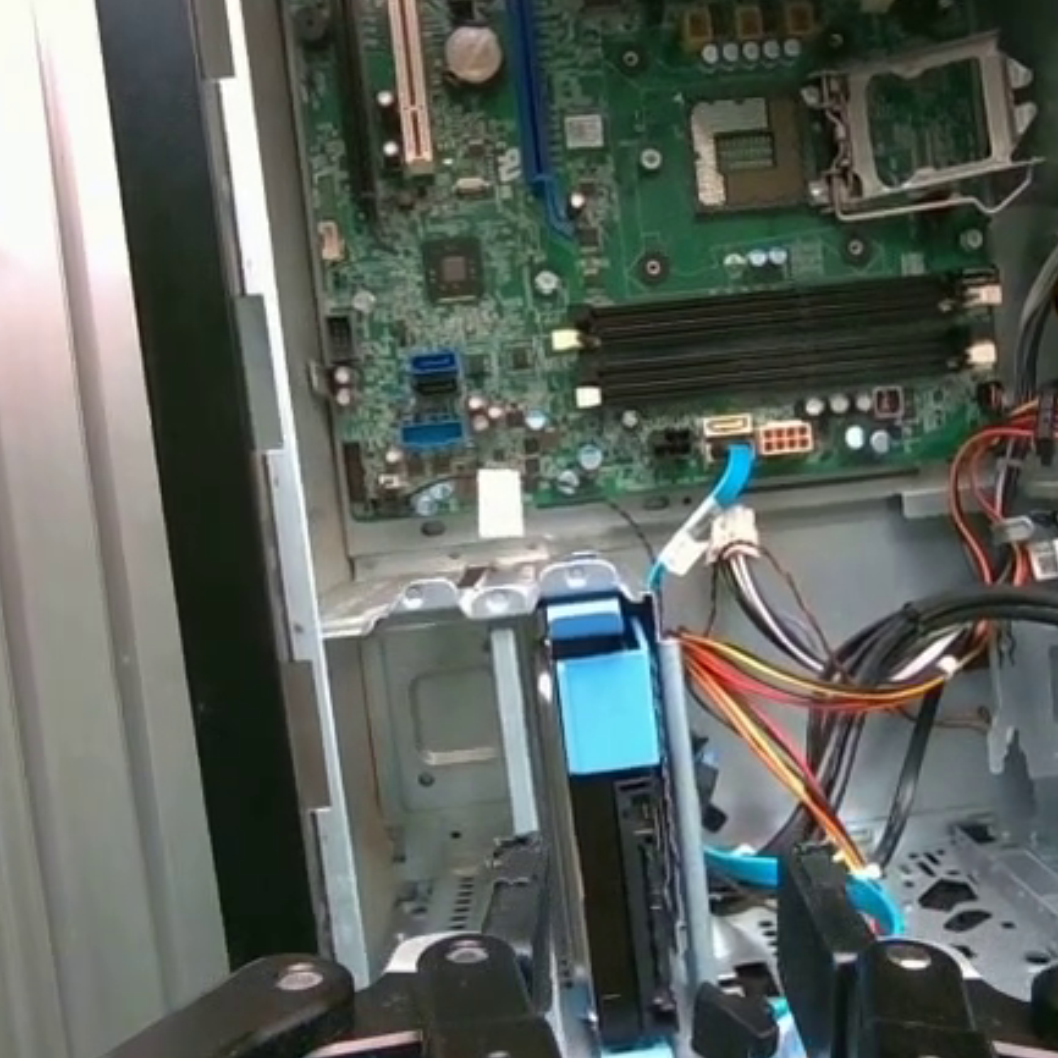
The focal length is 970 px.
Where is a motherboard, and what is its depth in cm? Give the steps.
Position in the image: (648, 191)
Opposite edges: (315, 229), (1016, 172)
Span in the image = sqrt((1016 - 315)^2 + (229 - 172)^2) = 703 px
True span: about 24.6 cm
Depth = focal length * true span / span in the image = 970 * 24.6 / 703 = 33.9 cm
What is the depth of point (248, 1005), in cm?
9.3
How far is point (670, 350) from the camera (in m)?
0.349
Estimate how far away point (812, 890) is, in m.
0.132
